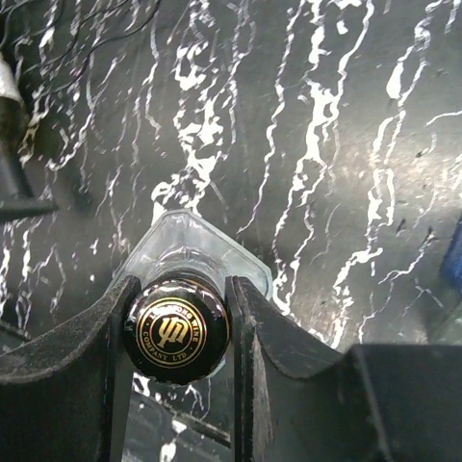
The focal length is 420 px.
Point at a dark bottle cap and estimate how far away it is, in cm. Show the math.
Pixel: (176, 324)
Endpoints: (153, 281), (199, 378)
Apparent span = √((199 - 153)² + (378 - 281)²) = 107 px
Physical span ≈ 3.1 cm
Depth = focal length · physical span / apparent span = 420 · 3.1 / 107 = 12.2 cm
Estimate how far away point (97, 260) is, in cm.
44.9
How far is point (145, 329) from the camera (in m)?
0.117
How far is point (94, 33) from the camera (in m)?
0.440
